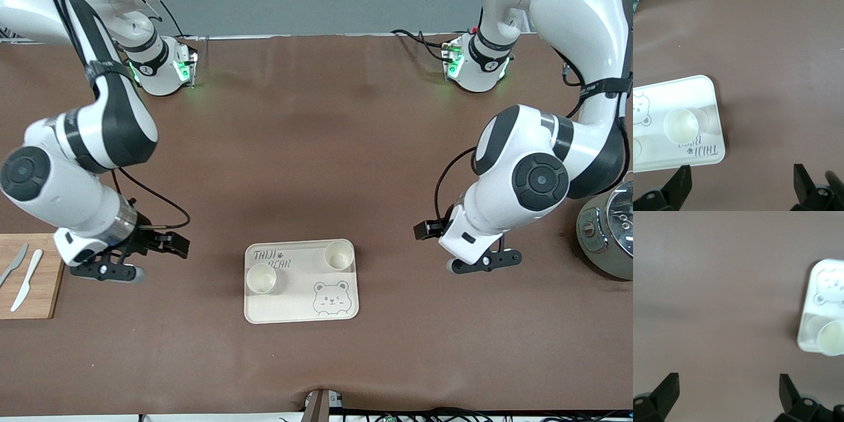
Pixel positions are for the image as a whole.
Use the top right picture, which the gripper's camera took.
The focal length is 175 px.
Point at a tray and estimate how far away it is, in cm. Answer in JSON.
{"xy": [709, 96], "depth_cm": 42.7}
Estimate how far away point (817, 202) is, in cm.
9.5
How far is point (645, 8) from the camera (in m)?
0.435
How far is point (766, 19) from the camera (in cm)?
39.8
